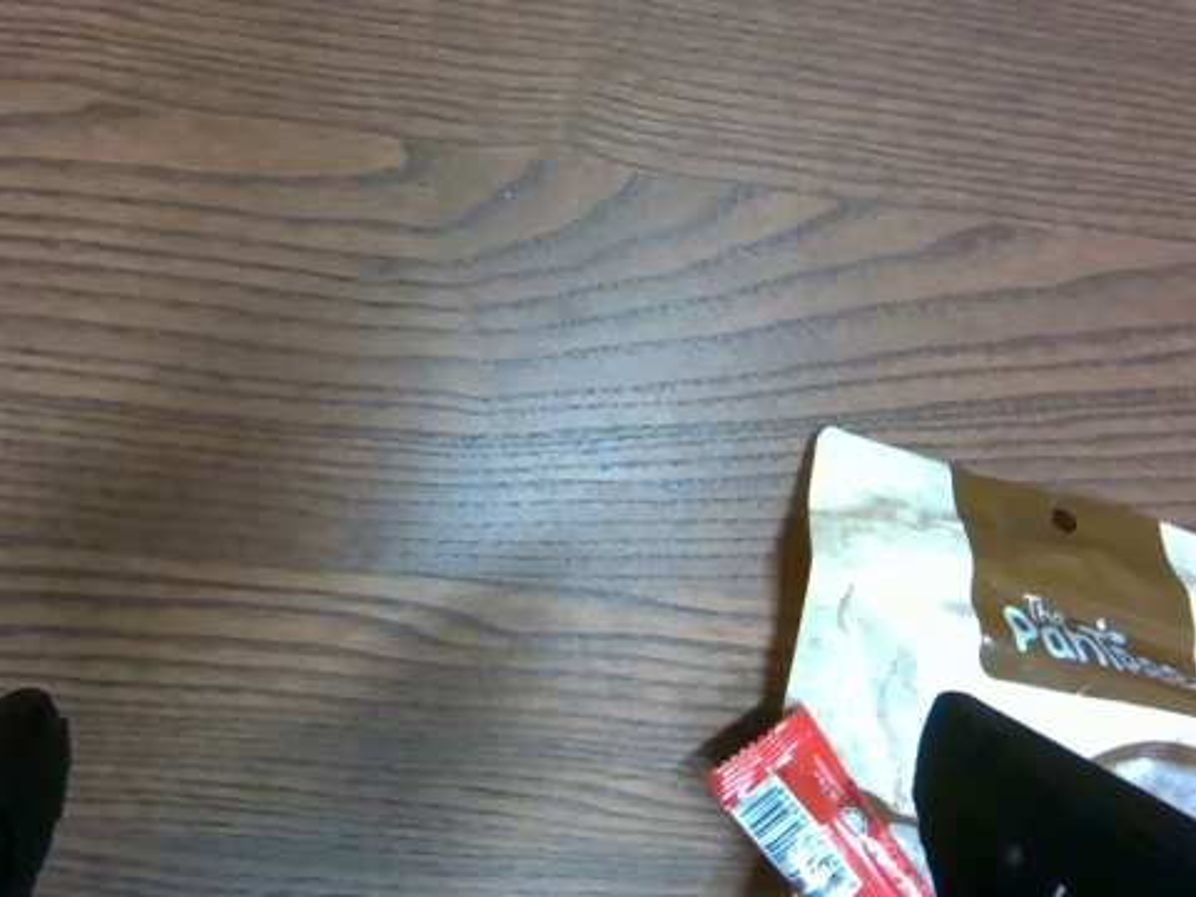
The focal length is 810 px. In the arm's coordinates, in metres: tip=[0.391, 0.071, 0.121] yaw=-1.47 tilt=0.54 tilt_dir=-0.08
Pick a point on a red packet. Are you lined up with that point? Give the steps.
Red packet: pixel (786, 788)
Going straight down, the gripper lands at: (428, 609)
Offset right in the image ≈ 0.094 m
Offset up in the image ≈ -0.046 m
Image right, in the arm's axes = (cos(yaw), sin(yaw)) = (cos(-1.47), sin(-1.47)) = (0.101, -0.995)
Image up, in the arm's axes = (-sin(yaw), cos(yaw)) = (0.995, 0.101)
Move = offset right * image right + offset up * image up = 0.094 * (0.101, -0.995) + (-0.046) * (0.995, 0.101) = (-0.036, -0.098) m
Goal = tip + move = (0.391, 0.071) + (-0.036, -0.098) = (0.355, -0.027) m
Length of the move = sqrt((-0.036)^2 + (-0.098)^2) = 0.104 m
Lined up (within 0.02 m)? 0.104 >= 0.02, so no
